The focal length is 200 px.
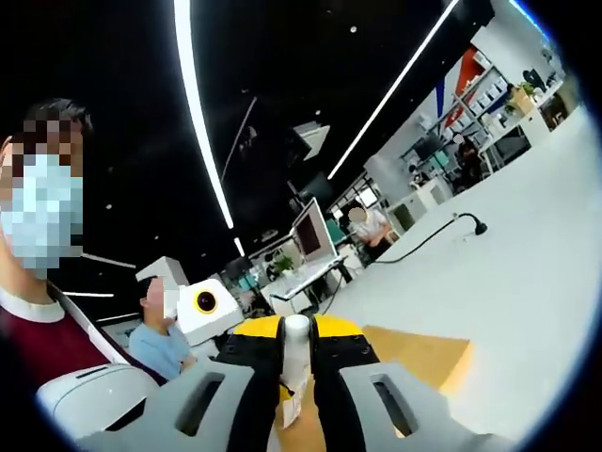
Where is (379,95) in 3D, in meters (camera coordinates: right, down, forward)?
(2.010, -3.223, 3.785)

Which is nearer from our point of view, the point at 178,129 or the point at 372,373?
the point at 372,373

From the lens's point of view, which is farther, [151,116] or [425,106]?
[425,106]

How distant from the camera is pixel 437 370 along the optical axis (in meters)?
0.07

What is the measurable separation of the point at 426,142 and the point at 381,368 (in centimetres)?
579.3

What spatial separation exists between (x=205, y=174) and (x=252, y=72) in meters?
1.99

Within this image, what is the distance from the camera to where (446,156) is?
12.041ft

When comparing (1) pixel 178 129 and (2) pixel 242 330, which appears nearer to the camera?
(2) pixel 242 330

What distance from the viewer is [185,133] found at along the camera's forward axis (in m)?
2.35

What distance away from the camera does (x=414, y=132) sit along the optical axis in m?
4.55

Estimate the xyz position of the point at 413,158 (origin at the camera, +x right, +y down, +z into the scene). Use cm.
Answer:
(331.2, -196.4, 474.3)

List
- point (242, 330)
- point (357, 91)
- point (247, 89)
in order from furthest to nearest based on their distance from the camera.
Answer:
point (357, 91) → point (247, 89) → point (242, 330)

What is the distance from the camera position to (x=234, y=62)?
1.92m

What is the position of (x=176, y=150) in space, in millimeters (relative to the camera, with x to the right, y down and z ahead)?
(-1855, -1188, 2488)

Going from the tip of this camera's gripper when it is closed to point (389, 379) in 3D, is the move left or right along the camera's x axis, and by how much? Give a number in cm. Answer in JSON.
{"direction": "right", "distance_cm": 1.9}

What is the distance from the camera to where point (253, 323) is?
0.10 m

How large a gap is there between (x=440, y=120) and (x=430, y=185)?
82.65 inches

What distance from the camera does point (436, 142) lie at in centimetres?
391.7

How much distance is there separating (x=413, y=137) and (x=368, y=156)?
172.9 cm

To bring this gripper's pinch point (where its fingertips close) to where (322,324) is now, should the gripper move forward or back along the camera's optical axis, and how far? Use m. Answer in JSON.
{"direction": "back", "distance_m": 0.030}

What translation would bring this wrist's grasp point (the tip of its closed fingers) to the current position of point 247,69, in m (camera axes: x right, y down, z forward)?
(-0.714, -2.310, 1.987)

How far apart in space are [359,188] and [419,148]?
2.34 meters

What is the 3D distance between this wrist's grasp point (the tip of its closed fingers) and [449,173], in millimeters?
5372

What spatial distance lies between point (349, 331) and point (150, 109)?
9.523 ft

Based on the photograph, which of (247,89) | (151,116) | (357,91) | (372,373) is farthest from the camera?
(357,91)

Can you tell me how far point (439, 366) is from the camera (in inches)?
3.02

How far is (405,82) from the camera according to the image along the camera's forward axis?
352.9cm
